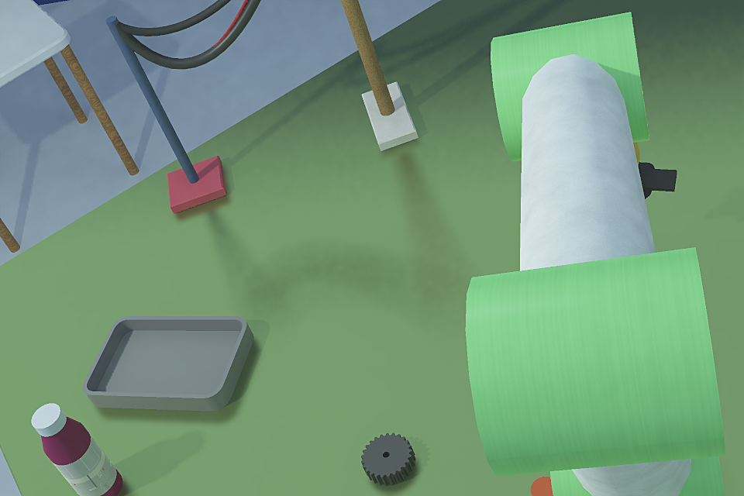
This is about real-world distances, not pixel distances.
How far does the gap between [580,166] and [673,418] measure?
0.700ft

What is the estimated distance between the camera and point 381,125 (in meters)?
1.45

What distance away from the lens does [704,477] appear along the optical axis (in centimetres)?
74.4

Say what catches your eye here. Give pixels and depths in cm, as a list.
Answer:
- bottle (76, 453): 110.1 cm
- gear (388, 459): 107.6 cm

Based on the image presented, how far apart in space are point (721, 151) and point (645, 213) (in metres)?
0.63

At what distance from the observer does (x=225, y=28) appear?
11.667 ft

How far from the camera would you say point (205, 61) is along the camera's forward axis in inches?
53.63

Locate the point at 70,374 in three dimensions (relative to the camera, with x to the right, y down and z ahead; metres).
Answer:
(-0.348, 0.146, 1.306)

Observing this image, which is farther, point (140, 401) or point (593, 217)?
point (140, 401)

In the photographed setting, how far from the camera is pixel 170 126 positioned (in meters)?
1.42

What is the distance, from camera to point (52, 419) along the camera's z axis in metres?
1.08

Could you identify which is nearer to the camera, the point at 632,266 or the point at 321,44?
the point at 632,266

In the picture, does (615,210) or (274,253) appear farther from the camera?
(274,253)

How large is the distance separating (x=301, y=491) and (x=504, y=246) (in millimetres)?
358

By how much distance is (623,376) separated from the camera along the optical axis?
51.7 centimetres

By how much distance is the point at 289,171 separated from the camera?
1460 mm

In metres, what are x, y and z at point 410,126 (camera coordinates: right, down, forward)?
(0.049, -0.153, 1.430)

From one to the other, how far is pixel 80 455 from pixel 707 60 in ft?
2.83
